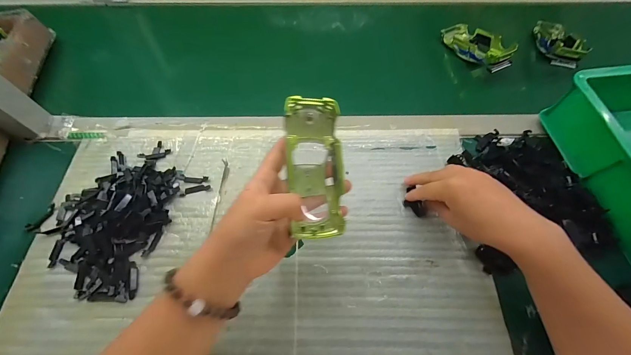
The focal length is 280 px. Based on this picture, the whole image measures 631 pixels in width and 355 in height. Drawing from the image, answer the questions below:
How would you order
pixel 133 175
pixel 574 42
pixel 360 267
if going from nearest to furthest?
pixel 360 267
pixel 133 175
pixel 574 42

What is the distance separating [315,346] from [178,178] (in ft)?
0.880

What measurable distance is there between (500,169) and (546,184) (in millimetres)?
59

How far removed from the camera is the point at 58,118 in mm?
415

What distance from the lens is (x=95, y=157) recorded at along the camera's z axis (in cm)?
38.5

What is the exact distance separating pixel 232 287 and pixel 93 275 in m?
0.198

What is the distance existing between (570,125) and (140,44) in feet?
2.850

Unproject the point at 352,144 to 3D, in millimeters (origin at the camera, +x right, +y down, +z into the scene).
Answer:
(55, -49, 407)

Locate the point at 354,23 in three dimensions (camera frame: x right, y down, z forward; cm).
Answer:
(9.7, -37.9, 68.1)

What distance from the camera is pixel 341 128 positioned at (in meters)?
0.419

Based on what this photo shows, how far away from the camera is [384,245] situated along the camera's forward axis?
1.109ft

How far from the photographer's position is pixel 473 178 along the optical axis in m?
0.283

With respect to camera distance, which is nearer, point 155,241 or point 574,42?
point 155,241

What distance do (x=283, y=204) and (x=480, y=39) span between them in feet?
1.629

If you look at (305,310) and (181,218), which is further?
(181,218)

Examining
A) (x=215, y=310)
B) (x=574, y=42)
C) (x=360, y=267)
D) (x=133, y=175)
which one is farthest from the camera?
(x=574, y=42)

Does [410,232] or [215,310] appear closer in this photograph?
[215,310]

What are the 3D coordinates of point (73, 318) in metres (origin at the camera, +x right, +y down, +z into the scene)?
(-0.260, 0.151, 0.297)

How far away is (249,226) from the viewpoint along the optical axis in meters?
0.217

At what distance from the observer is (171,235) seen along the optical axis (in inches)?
13.31

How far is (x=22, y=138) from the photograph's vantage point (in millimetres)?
403

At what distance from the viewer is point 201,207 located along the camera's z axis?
0.356 metres

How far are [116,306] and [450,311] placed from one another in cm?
36.5
